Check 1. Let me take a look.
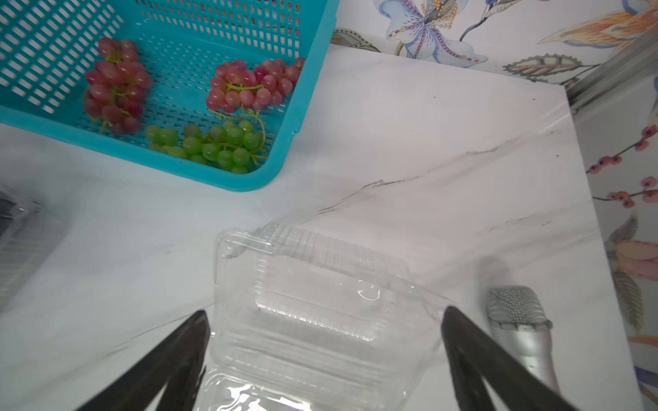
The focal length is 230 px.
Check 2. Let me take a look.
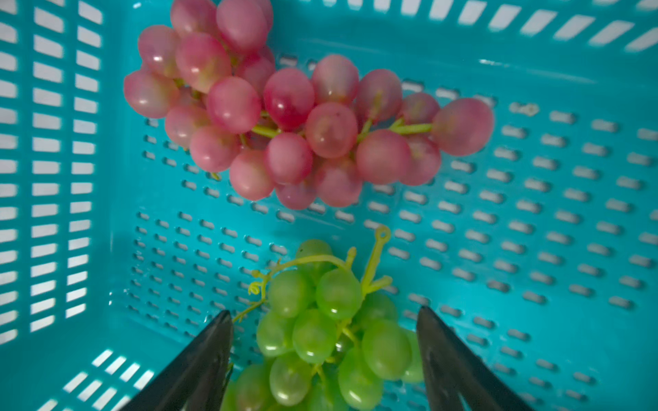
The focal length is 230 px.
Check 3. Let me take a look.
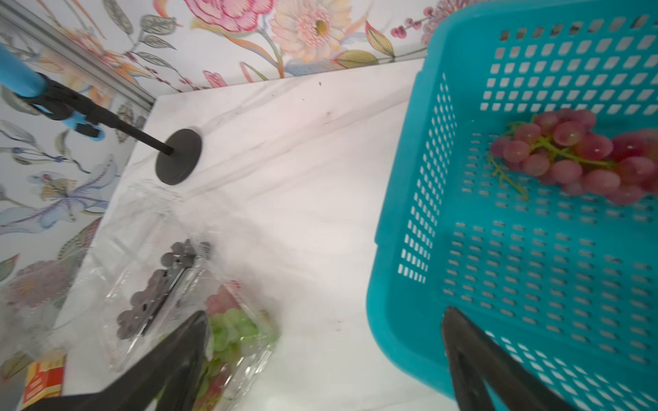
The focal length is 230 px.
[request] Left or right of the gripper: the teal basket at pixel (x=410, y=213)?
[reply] Going by the photo, right.
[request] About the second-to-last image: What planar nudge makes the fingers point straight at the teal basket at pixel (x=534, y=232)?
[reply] Correction is 0.093 metres right and 0.030 metres up.
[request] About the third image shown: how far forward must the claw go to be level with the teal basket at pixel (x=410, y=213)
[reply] Approximately 0.089 metres.
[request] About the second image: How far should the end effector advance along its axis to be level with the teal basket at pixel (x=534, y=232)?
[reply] Around 0.023 metres forward.
